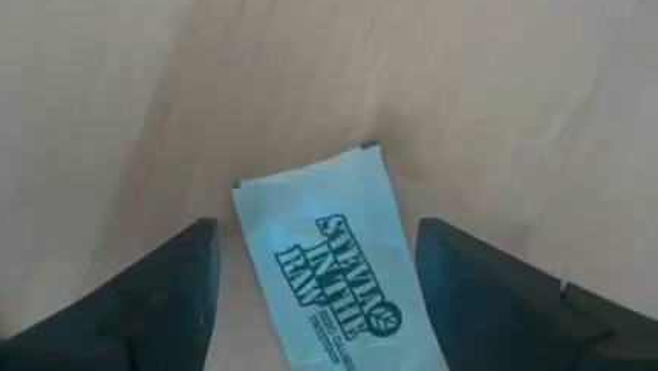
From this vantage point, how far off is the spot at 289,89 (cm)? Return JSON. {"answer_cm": 9.9}
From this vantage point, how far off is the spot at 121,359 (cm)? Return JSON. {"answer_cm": 5.6}
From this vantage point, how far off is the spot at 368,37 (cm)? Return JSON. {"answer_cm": 10.1}
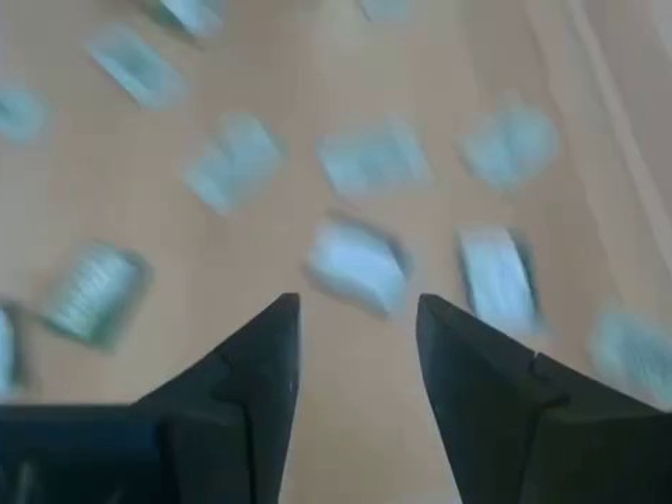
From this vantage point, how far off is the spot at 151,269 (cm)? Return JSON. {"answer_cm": 25.0}
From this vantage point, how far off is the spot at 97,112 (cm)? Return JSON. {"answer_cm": 29.0}
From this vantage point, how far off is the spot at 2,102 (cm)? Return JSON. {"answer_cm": 28.9}
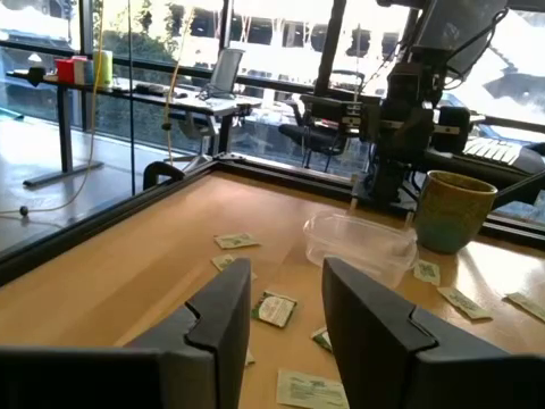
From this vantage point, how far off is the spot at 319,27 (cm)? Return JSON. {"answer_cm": 269.8}
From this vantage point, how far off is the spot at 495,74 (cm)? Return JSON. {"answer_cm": 251.1}
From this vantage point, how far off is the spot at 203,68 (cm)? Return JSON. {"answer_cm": 304.9}
